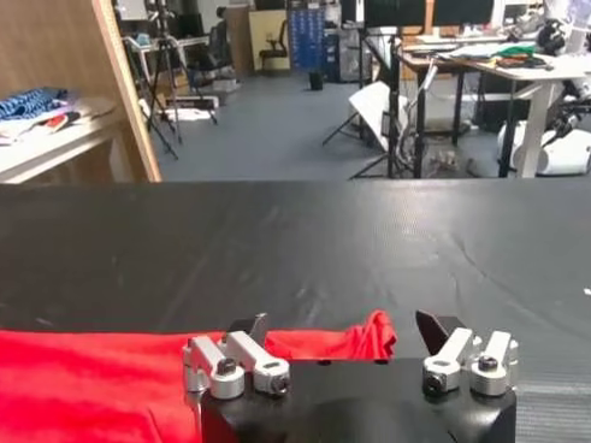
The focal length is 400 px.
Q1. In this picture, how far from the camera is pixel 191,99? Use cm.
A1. around 484.4 cm

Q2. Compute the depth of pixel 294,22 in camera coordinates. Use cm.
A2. around 693.9 cm

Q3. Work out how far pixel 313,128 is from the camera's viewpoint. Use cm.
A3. around 384.3 cm

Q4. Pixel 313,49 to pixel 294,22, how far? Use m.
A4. around 0.553 m

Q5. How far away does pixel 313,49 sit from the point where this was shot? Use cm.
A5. around 709.7 cm

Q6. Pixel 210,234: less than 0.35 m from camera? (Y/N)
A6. N

